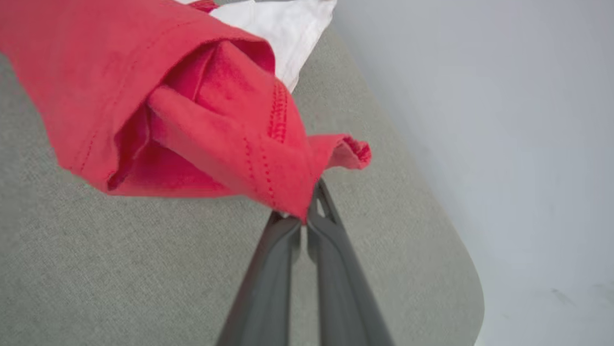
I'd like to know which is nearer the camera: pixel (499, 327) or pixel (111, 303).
Weighing pixel (499, 327) against pixel (111, 303) for camera distance, the nearer is pixel (111, 303).
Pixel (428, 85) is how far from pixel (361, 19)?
As the crow flies, pixel (361, 19) to pixel (428, 85) is 166 mm.
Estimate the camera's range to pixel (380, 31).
From the lens, pixel (380, 31) is about 462 mm away.
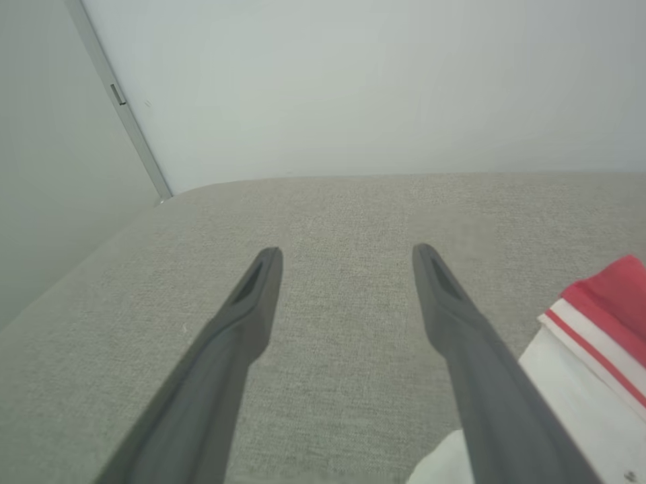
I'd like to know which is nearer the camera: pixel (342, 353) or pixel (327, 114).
Weighing pixel (342, 353) against pixel (327, 114) for camera distance, the nearer is pixel (342, 353).
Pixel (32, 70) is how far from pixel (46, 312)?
As the crow flies, pixel (46, 312) to pixel (32, 70) is 400 mm.
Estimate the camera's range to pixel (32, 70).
From the lens, pixel (32, 70) is about 487 mm away.
